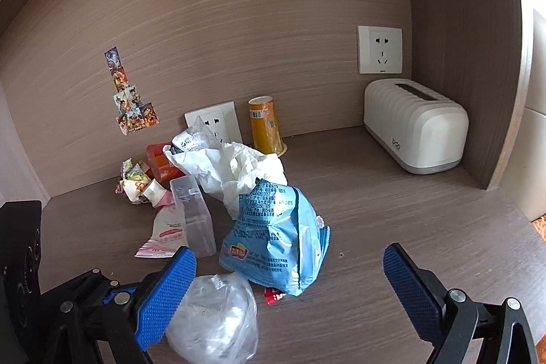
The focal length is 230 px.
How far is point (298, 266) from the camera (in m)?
0.16
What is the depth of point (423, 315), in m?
0.07
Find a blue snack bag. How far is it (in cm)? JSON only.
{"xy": [278, 240], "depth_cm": 15.9}
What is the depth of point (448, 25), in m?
0.22
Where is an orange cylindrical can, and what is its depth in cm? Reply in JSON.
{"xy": [265, 131], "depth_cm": 33.8}
